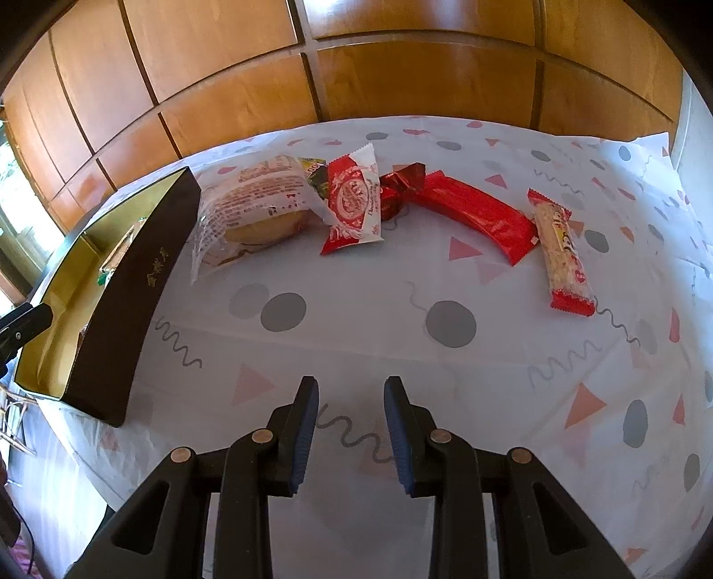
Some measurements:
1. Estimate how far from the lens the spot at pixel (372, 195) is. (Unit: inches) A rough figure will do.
roughly 7 in
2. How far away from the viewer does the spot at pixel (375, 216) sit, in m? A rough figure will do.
roughly 0.18 m
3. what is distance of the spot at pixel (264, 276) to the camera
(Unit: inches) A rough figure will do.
roughly 8 in
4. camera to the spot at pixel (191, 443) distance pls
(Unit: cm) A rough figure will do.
roughly 13 cm
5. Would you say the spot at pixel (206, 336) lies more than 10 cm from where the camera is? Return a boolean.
true
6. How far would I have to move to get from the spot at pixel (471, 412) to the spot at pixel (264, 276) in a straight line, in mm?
roughly 162 mm
